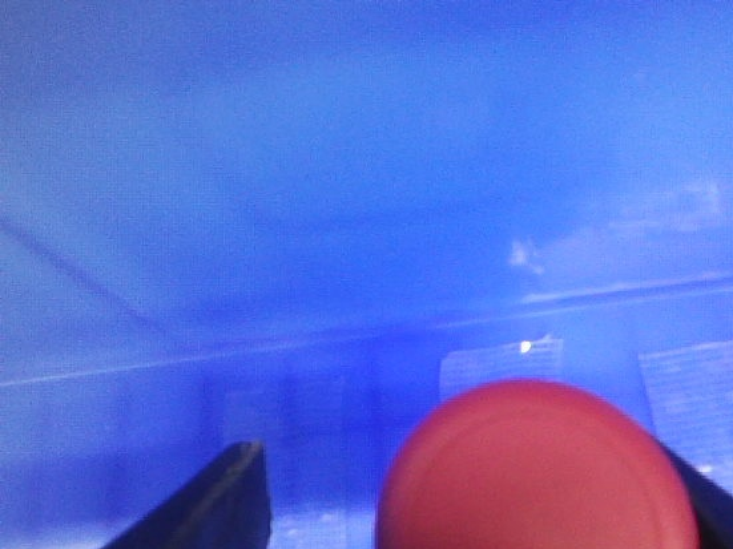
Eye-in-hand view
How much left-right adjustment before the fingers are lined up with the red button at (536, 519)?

Roughly 11 mm to the right for the red button at (536, 519).

